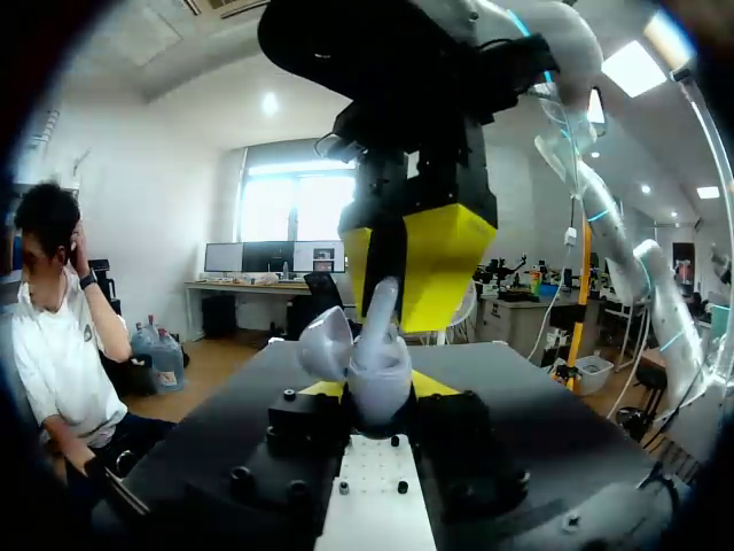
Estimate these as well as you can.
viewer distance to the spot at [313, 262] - 252.2 cm
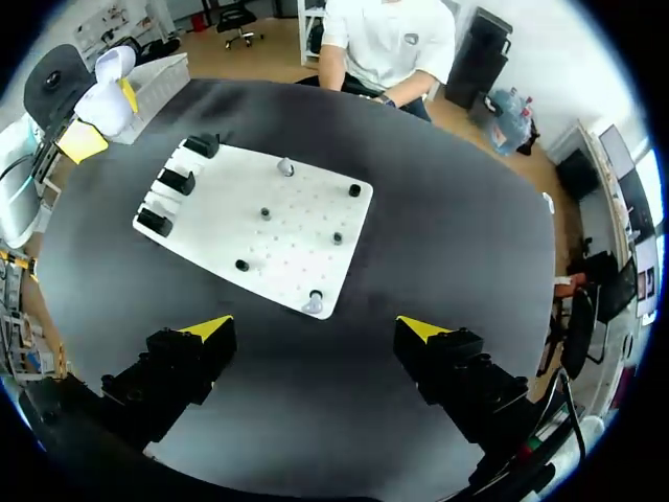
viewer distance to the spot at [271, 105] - 30.3 cm
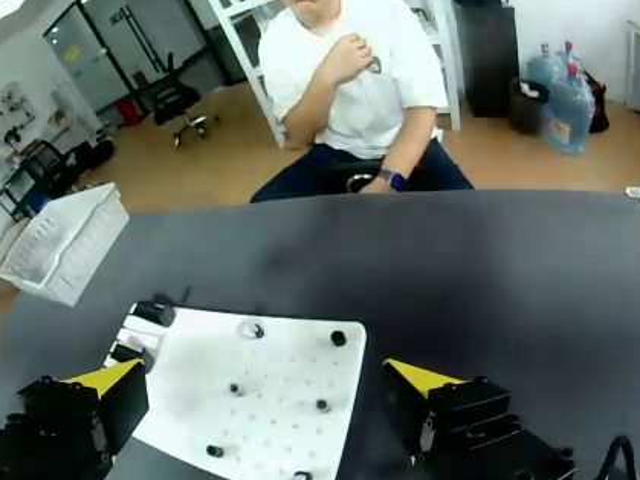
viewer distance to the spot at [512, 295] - 25.9 cm
